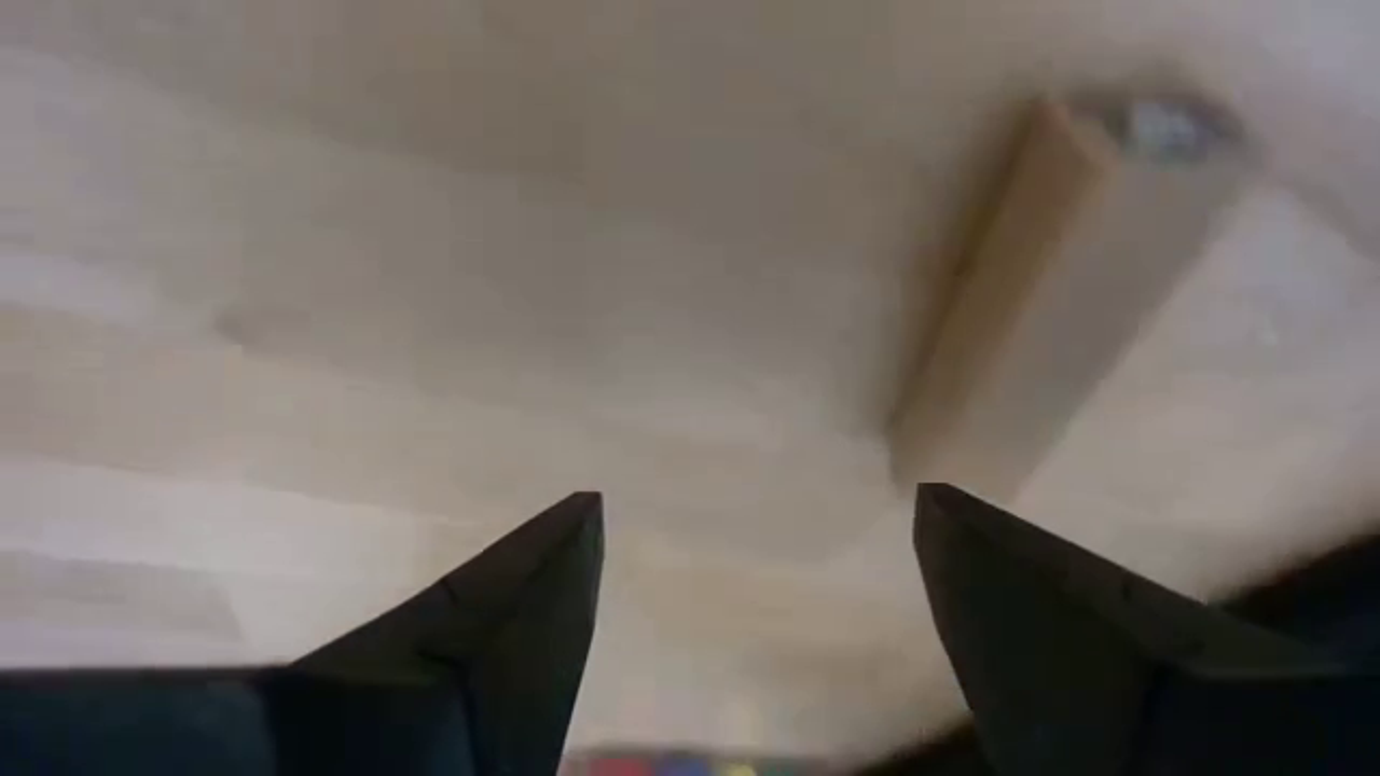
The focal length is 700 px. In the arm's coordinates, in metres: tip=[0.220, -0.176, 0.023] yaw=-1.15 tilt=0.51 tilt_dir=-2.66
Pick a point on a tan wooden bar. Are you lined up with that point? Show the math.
Tan wooden bar: pixel (1057, 281)
Where the gripper would land: (744, 375)
Offset right in the image: about 0.041 m
Offset up in the image: about 0.032 m
Image right, in the arm's axes = (cos(yaw), sin(yaw)) = (cos(-1.15), sin(-1.15)) = (0.408, -0.913)
Image up, in the arm's axes = (-sin(yaw), cos(yaw)) = (0.913, 0.408)
Move = offset right * image right + offset up * image up = 0.041 * (0.408, -0.913) + 0.032 * (0.913, 0.408) = (0.046, -0.024) m
Goal = tip + move = (0.220, -0.176) + (0.046, -0.024) = (0.266, -0.200) m
Distance to move = sqrt(0.046^2 + (-0.024)^2) = 0.052 m
Lined up (within 0.02 m)? 0.052 >= 0.02, so no
